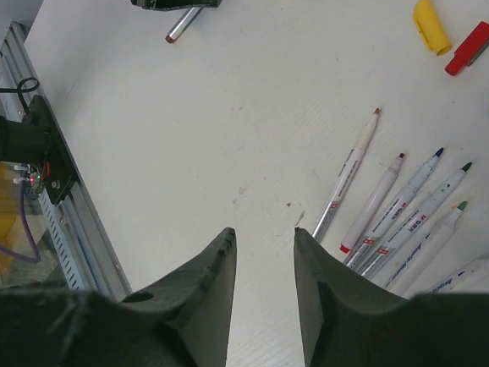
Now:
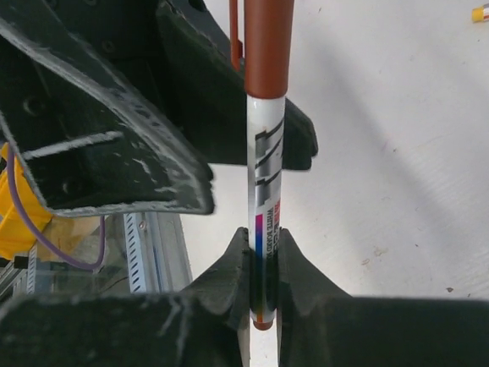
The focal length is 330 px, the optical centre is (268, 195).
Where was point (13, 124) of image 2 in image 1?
moved
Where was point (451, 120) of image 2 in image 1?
[272, 76]
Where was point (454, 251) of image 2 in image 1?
[287, 176]
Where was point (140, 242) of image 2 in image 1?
[65, 235]
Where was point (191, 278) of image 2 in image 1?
[115, 253]
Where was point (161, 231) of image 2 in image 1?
[80, 220]
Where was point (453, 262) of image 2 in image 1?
[288, 184]
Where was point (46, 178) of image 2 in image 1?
moved
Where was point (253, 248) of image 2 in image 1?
on the gripper
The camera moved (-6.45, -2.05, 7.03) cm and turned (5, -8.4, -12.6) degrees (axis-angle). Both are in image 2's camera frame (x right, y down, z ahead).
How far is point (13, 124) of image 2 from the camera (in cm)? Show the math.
In image 1: it moved, so can't triangulate
Depth: about 11.1 cm
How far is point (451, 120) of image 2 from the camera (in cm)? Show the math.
In image 1: (272, 76)
Lens distortion: small
Without the rotation = (272, 76) rotated by (-5, 8.4, 12.6) degrees = (342, 115)
Disparity in x = 342 - 451 = -109 px
Pixels from centre = 342 - 268 = 74 px
Depth = (focal length * move right - pixels from centre * move ahead) / disparity = (330 * (-6.45) - 74 * 7.03) / (-109) = (-2128.5 - 520.22) / (-109) = -2648.72 / (-109) = 24.3 cm
